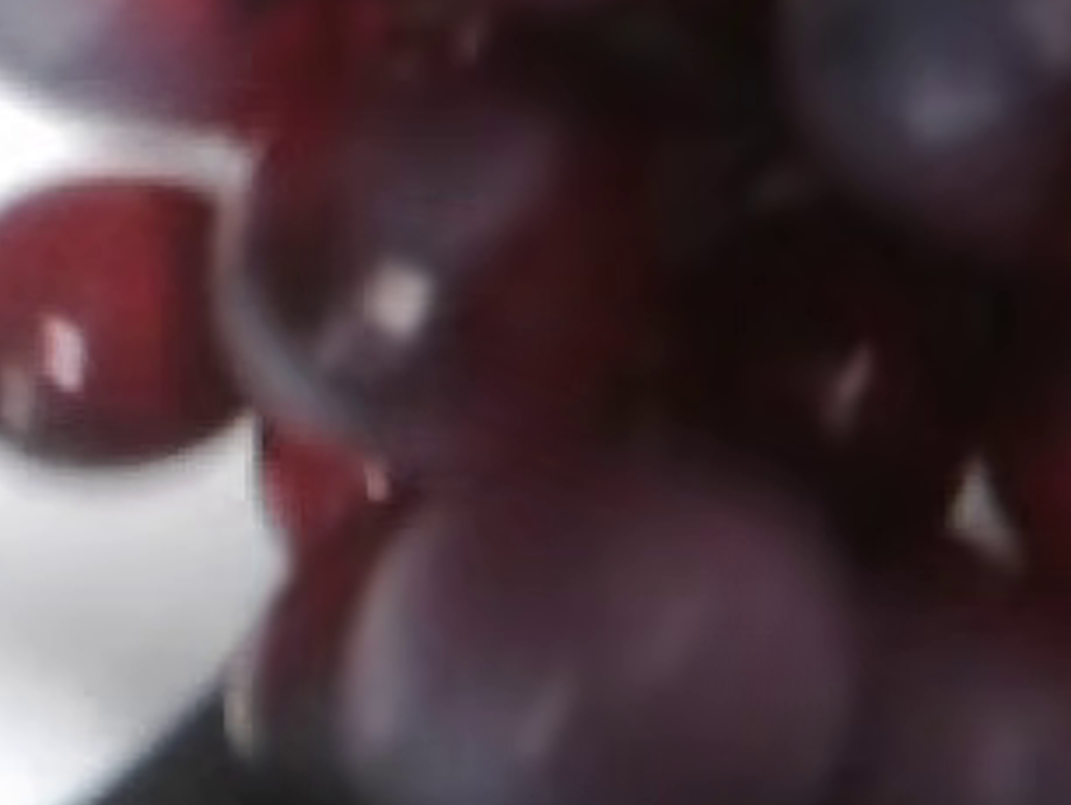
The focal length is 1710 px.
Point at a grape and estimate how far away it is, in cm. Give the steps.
Pixel: (75, 334)
Edges: (61, 188), (98, 462)
Size in the image = sqrt((98 - 61)^2 + (462 - 188)^2) = 276 px
Physical size: about 1.6 cm
Depth = focal length * physical size / size in the image = 1710 * 1.6 / 276 = 9.9 cm
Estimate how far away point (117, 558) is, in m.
0.128
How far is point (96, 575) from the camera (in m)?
0.129
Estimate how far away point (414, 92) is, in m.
0.081
